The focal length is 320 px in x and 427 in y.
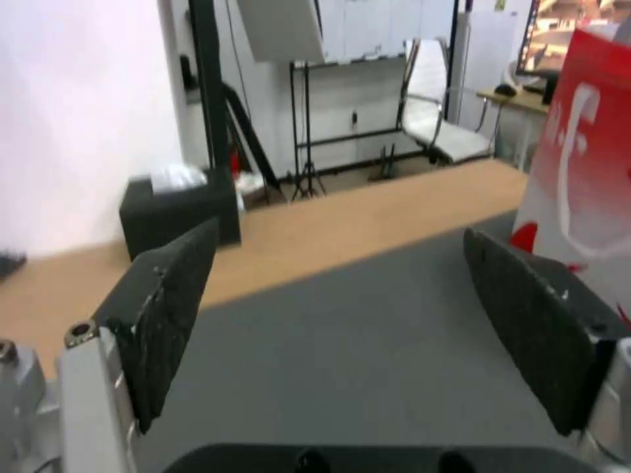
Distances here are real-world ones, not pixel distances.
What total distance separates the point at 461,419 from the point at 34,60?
30.29 inches

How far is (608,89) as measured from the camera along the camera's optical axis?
0.34 metres

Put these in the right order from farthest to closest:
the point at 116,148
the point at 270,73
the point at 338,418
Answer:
the point at 270,73 → the point at 116,148 → the point at 338,418

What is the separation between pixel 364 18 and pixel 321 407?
3054 millimetres

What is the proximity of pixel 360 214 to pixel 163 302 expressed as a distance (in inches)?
25.53

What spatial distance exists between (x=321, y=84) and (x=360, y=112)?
0.49 meters

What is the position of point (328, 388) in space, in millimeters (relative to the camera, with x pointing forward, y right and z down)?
(372, 15, 132)

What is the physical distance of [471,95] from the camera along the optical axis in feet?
10.76

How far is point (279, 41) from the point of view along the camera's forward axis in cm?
179.3

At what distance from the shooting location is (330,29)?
281.3 centimetres

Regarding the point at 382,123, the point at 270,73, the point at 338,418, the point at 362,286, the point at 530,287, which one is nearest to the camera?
the point at 530,287

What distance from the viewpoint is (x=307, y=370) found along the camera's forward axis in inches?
15.50

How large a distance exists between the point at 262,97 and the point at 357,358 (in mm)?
2799

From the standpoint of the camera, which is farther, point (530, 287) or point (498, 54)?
point (498, 54)

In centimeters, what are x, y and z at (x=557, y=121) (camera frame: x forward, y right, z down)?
(42.6, 32.4, -11.6)

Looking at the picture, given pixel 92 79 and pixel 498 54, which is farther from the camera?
pixel 498 54

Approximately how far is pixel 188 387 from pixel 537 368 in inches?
15.02

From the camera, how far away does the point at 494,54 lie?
10.838 feet

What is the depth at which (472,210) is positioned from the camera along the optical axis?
729mm

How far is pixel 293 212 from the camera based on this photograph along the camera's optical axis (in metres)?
0.74

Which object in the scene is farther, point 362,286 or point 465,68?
point 465,68

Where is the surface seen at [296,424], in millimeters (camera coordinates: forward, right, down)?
(341, -21, 150)

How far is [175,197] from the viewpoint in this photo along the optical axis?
586 mm
